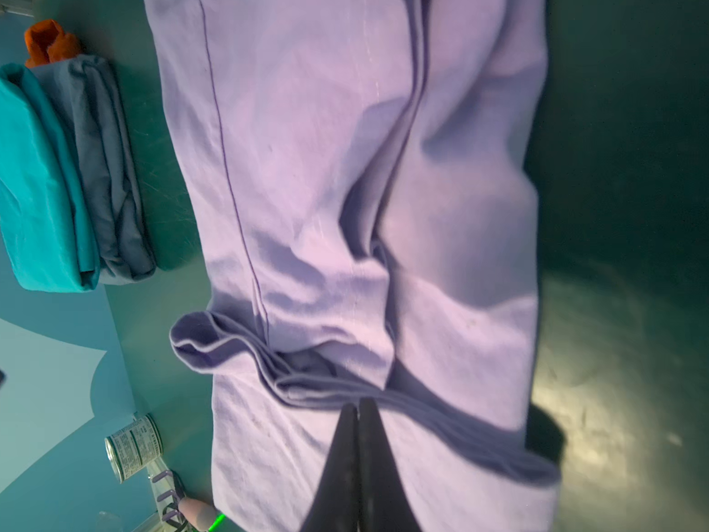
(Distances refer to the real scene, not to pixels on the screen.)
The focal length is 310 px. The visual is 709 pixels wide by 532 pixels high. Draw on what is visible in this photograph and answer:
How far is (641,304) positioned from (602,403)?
0.03m

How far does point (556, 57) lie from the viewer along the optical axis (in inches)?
3.12

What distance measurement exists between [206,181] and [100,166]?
0.18 m

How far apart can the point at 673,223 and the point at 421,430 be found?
10.1 cm

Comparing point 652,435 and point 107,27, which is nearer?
point 652,435

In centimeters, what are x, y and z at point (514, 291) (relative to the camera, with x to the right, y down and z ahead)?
(5.0, 0.7, 9.8)

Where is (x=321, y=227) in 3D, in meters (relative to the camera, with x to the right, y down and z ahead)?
(-0.013, -0.014, 0.119)

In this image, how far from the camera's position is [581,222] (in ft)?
0.29

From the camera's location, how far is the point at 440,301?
4.46 inches

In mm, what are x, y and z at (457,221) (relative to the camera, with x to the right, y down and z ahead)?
(33, -14, 98)

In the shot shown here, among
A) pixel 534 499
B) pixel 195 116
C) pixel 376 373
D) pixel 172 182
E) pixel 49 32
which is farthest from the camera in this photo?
pixel 49 32

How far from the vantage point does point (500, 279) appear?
0.10 metres

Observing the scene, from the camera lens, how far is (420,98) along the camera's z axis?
9.4cm

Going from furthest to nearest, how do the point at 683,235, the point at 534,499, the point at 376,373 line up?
the point at 376,373
the point at 534,499
the point at 683,235

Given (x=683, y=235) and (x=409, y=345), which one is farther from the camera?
(x=409, y=345)

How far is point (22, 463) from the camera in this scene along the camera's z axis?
55.5cm

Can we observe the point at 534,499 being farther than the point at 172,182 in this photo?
No

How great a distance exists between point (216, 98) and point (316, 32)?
84 millimetres

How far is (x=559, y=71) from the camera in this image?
8.0 centimetres

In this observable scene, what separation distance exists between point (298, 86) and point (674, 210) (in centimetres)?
12.2

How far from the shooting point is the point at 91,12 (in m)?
0.27

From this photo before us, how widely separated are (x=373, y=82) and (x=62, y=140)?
309 mm

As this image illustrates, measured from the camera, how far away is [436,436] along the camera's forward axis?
12.2cm
